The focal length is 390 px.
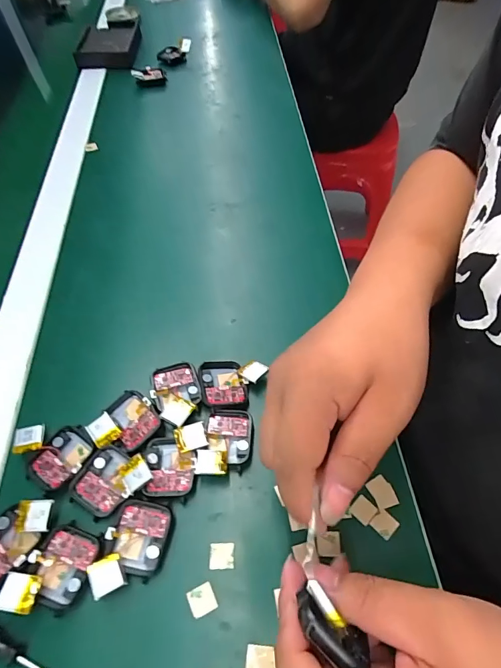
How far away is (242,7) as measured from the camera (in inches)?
35.12

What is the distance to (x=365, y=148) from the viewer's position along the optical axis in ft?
3.633

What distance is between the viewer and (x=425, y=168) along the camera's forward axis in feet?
1.093

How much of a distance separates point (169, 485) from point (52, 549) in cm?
8.1

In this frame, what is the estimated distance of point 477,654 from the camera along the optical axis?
5.91 inches

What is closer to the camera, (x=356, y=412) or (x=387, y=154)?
(x=356, y=412)

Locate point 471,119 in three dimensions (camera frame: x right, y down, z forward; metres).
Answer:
(0.164, -0.158, 0.287)

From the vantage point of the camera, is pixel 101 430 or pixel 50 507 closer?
pixel 50 507

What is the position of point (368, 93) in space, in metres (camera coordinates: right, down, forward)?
(0.290, -0.583, 0.963)

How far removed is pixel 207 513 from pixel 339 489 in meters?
0.124

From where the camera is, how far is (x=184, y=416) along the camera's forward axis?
0.299 metres

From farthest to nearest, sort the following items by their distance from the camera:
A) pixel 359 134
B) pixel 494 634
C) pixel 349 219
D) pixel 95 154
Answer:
pixel 349 219 → pixel 359 134 → pixel 95 154 → pixel 494 634

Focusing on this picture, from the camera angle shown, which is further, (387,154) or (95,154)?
(387,154)

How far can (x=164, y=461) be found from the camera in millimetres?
292

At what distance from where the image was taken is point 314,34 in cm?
84.5

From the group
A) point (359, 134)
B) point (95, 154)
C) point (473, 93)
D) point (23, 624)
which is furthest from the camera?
point (359, 134)

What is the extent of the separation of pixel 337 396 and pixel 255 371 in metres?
0.139

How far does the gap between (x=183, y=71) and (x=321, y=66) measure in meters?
0.395

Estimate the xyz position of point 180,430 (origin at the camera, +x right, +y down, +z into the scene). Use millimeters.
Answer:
(-51, 73, 291)

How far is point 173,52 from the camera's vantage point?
70.2 centimetres

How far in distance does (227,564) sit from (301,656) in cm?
10.5

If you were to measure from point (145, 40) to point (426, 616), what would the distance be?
95.1 centimetres

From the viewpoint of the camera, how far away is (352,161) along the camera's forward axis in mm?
1125
